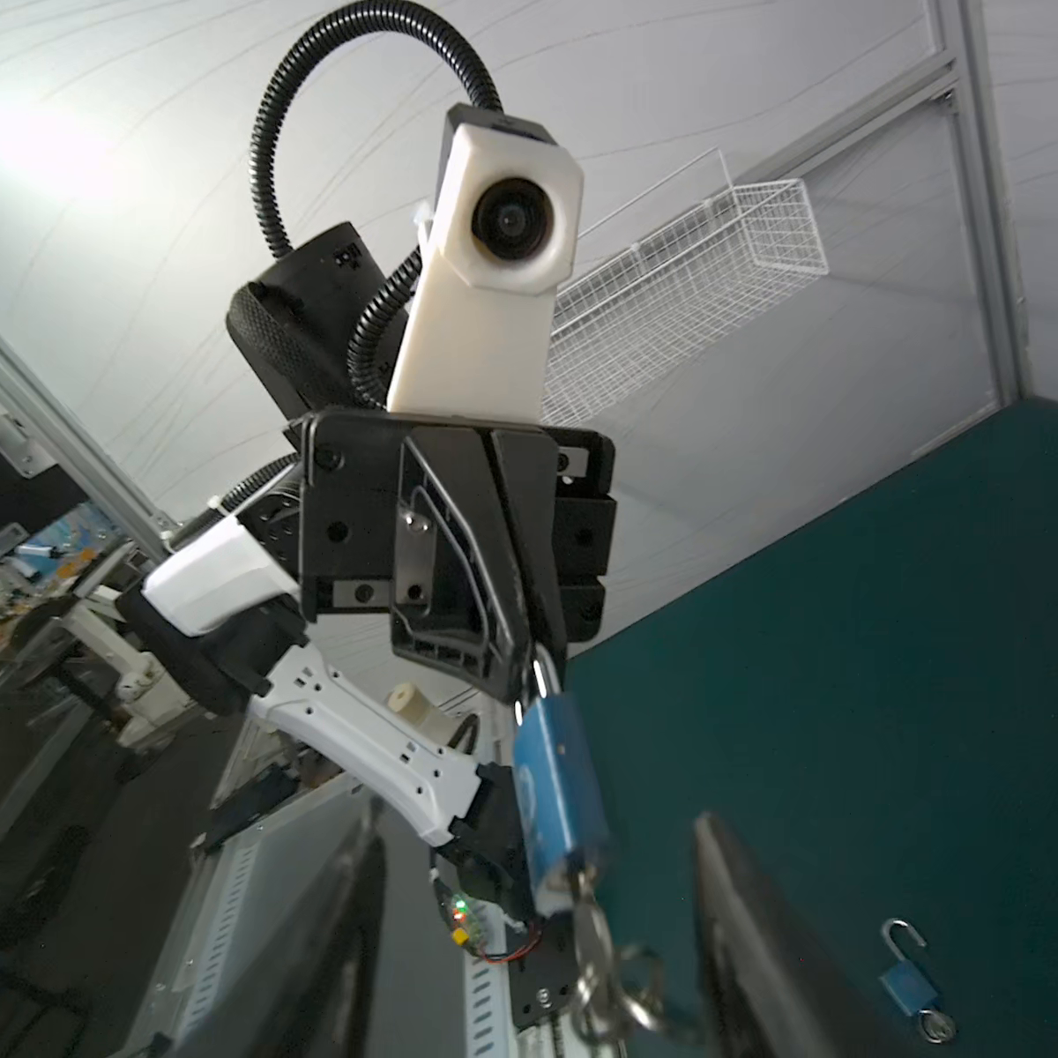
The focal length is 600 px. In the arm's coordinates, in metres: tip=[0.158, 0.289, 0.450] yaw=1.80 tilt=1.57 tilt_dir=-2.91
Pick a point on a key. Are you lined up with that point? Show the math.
Key: at (588, 915)
Spot straight below the gripper: (533, 850)
Offset right in the picture ≈ 0.006 m
Offset up in the picture ≈ -0.009 m
Picture right, in the arm's axes = (cos(yaw), sin(yaw)) = (cos(1.80), sin(1.80)) = (-0.227, 0.974)
Picture up, in the arm's axes = (-sin(yaw), cos(yaw)) = (-0.974, -0.227)
Move = offset right · picture right + offset up · picture up = 0.006 · (-0.227, 0.974) + (-0.009) · (-0.974, -0.227) = (0.007, 0.008) m
Target = tip + move = (0.158, 0.289) + (0.007, 0.008) = (0.165, 0.297) m
Length of the move = √(0.007² + 0.008²) = 0.011 m
Lined up (within 0.02 m)? 0.011 < 0.02, so yes
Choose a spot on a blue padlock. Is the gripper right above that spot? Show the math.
Blue padlock: at (555, 787)
Spot straight below the gripper: (533, 850)
Offset right in the picture ≈ 0.006 m
Offset up in the picture ≈ 0.005 m
Picture right, in the arm's axes = (cos(yaw), sin(yaw)) = (cos(1.80), sin(1.80)) = (-0.227, 0.974)
Picture up, in the arm's axes = (-sin(yaw), cos(yaw)) = (-0.974, -0.227)
Move = offset right · picture right + offset up · picture up = 0.006 · (-0.227, 0.974) + 0.005 · (-0.974, -0.227) = (-0.006, 0.005) m
Target = tip + move = (0.158, 0.289) + (-0.006, 0.005) = (0.152, 0.294) m
Length of the move = √((-0.006)² + 0.005²) = 0.008 m
Lined up (within 0.02 m)? 0.008 < 0.02, so yes
